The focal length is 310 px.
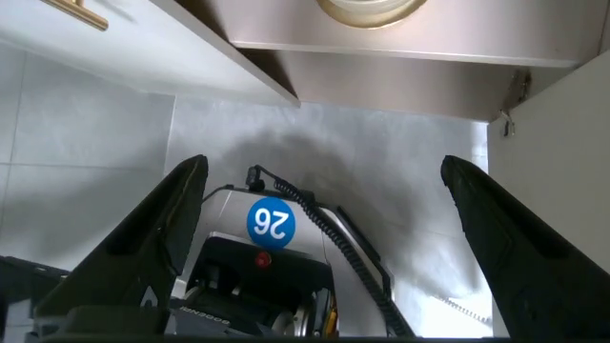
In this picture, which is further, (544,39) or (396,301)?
(396,301)

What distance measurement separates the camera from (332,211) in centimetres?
56.3

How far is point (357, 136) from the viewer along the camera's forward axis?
2.425 ft

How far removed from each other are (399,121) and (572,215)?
43.3 cm

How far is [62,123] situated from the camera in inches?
24.87

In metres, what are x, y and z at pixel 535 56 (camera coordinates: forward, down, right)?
(0.294, -0.108, 0.220)

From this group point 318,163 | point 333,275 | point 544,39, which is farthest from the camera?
point 318,163

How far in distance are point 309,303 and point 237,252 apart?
0.167m

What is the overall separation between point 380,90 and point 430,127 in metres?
0.168

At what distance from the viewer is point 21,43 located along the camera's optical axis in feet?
1.635

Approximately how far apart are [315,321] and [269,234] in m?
0.172

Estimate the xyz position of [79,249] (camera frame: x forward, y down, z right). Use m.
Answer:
(0.749, 0.190, -0.540)

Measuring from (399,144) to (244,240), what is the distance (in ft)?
1.314

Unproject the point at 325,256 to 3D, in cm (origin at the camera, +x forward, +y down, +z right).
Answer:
(55.9, 15.4, 3.9)

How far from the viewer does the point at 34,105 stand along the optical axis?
1.895 feet

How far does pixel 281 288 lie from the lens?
589 millimetres

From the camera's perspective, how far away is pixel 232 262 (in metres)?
0.617

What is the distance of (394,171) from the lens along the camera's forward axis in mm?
724

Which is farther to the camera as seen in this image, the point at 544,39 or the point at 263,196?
the point at 263,196

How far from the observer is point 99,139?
0.733m

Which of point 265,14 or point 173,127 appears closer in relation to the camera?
point 265,14

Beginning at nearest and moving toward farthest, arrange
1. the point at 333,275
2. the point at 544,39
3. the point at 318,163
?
the point at 544,39, the point at 333,275, the point at 318,163

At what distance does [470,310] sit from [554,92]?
556 millimetres
